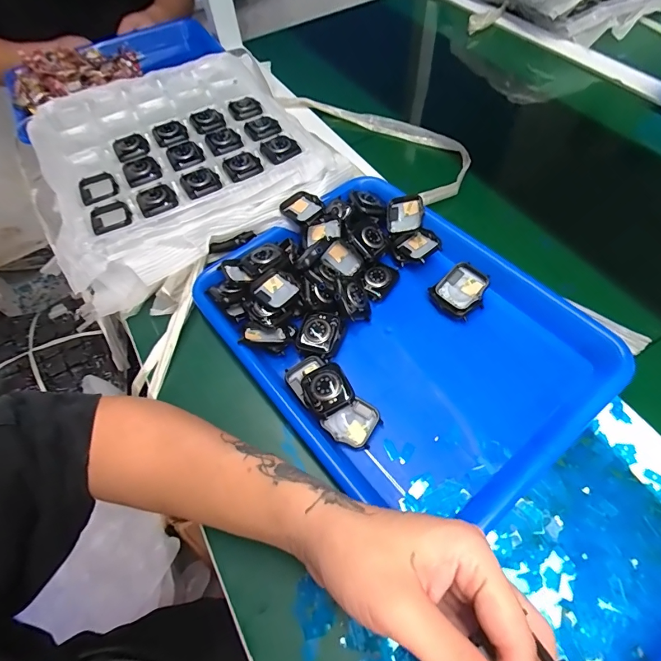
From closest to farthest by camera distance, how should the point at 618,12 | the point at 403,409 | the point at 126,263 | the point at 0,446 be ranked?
the point at 0,446
the point at 403,409
the point at 126,263
the point at 618,12

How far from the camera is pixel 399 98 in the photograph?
90.4 centimetres

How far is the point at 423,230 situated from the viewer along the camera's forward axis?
0.410m

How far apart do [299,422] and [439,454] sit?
0.115 m

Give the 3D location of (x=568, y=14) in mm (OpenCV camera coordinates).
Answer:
(369, -489, 614)

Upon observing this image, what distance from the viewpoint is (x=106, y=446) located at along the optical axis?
0.283m

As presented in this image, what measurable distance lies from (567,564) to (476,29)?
779mm

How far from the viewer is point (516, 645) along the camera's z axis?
0.548 feet

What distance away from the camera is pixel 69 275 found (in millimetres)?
386

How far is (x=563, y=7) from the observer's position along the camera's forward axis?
1.963ft

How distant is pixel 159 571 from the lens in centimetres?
76.0

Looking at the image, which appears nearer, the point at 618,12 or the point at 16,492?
the point at 16,492

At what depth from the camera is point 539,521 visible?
28.9cm

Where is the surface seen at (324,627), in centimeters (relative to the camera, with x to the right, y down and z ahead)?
(-0.4, 20.2, 27.0)

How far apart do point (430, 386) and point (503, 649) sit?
0.663ft

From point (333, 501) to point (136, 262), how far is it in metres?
0.312

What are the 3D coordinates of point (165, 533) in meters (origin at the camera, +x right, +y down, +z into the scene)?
(-0.326, 0.401, 0.785)

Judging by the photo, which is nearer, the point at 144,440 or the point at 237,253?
the point at 144,440

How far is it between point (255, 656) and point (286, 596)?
3.8cm

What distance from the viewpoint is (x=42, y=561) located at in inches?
12.24

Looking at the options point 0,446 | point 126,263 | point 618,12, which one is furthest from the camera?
point 618,12

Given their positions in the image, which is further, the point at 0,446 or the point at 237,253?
the point at 237,253

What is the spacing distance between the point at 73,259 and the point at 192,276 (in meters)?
0.115
